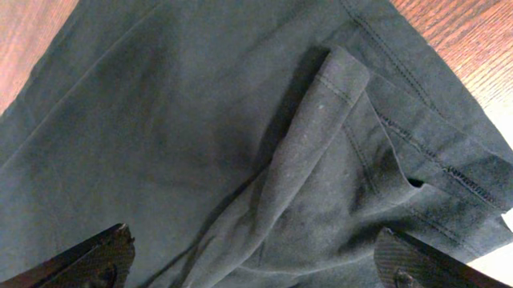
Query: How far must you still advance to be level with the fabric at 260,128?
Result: 126 millimeters
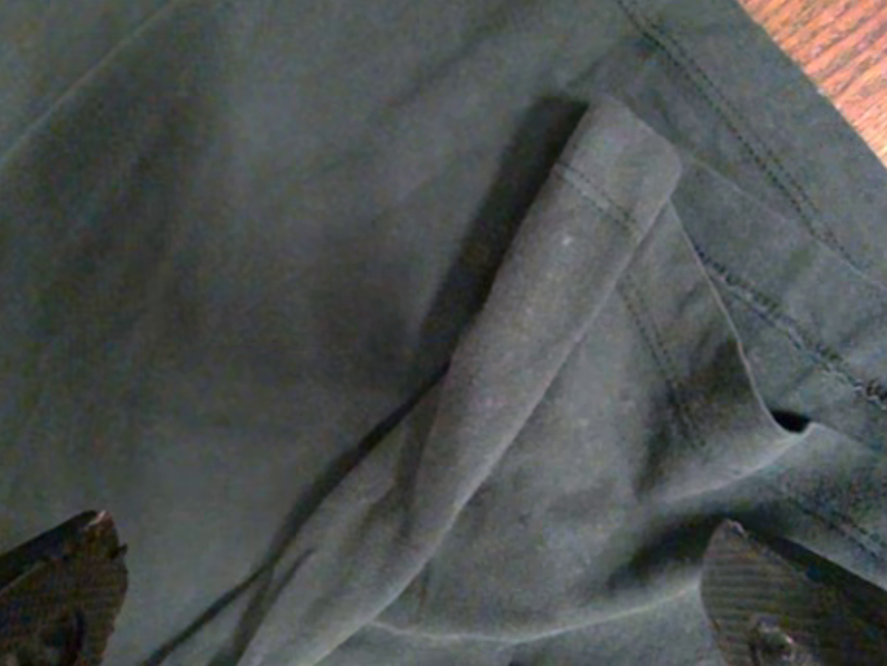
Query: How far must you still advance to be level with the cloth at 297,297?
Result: 140 millimeters
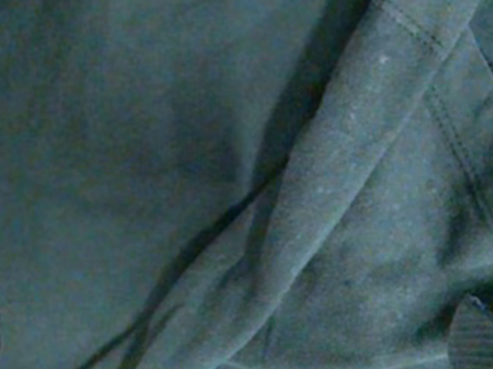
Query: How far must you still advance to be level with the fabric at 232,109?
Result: 130 millimeters
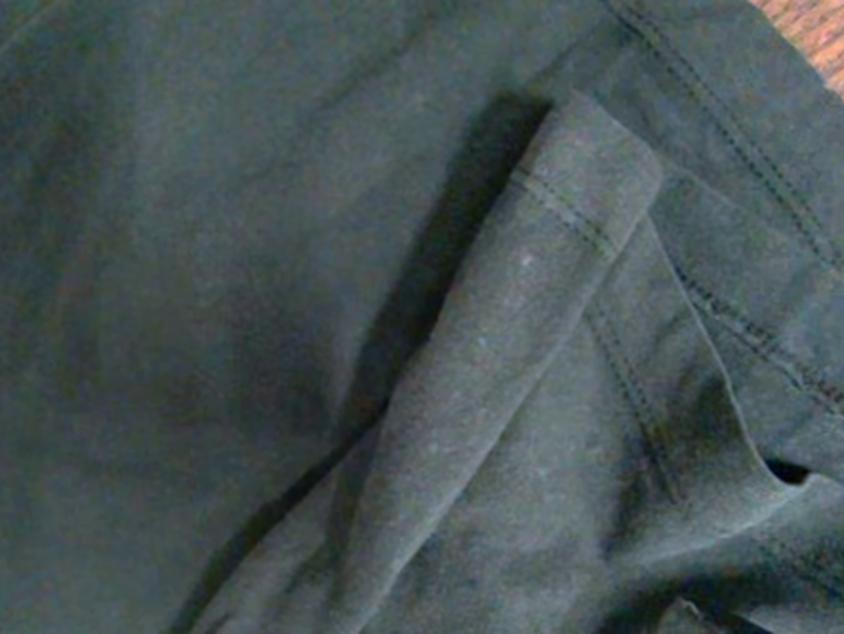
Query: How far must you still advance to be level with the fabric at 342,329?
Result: 127 millimeters
